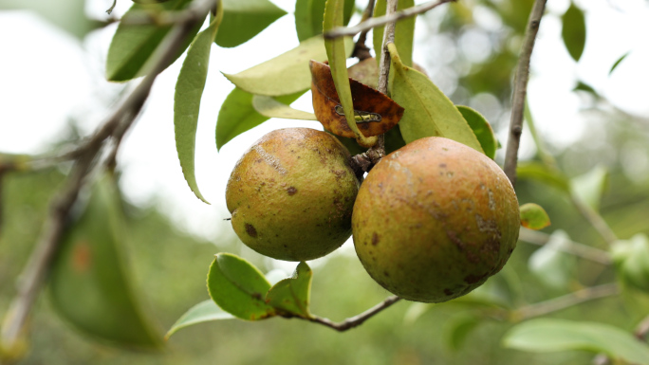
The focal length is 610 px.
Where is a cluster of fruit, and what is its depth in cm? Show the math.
Position in the image: (385, 210)
Opposite edges: (229, 185), (516, 233)
Size in the image = √((516 − 229)² + (233 − 185)²) = 291 px
Physical size ≈ 6.4 cm
Depth = focal length × physical size ÷ size in the image = 610 × 6.4 ÷ 291 = 13.4 cm
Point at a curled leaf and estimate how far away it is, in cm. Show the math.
Position in the image: (364, 105)
Opposite edges: (311, 87), (396, 124)
Size in the image = √((396 − 311)² + (124 − 87)²) = 93 px
Physical size ≈ 2.2 cm
Depth = focal length × physical size ÷ size in the image = 610 × 2.2 ÷ 93 = 14.4 cm
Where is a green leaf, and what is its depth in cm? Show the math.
Position in the image: (193, 100)
Opposite edges: (196, 196), (219, 7)
Size in the image = √((219 − 196)² + (196 − 7)²) = 190 px
Physical size ≈ 4.5 cm
Depth = focal length × physical size ÷ size in the image = 610 × 4.5 ÷ 190 = 14.4 cm
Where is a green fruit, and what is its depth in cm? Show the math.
Position in the image: (435, 220)
Opposite edges: (360, 258), (508, 182)
Size in the image = √((508 − 360)² + (258 − 182)²) = 166 px
Physical size ≈ 3.6 cm
Depth = focal length × physical size ÷ size in the image = 610 × 3.6 ÷ 166 = 13.2 cm
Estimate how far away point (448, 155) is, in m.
0.136
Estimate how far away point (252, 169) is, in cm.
15.0
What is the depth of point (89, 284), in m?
0.115
